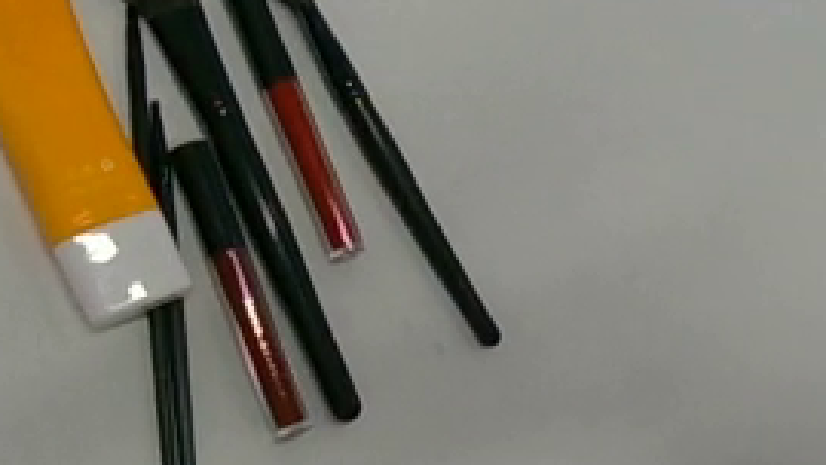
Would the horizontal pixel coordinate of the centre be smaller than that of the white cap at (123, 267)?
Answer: no
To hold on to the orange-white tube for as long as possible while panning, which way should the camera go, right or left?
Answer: left
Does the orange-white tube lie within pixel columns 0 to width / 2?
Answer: yes
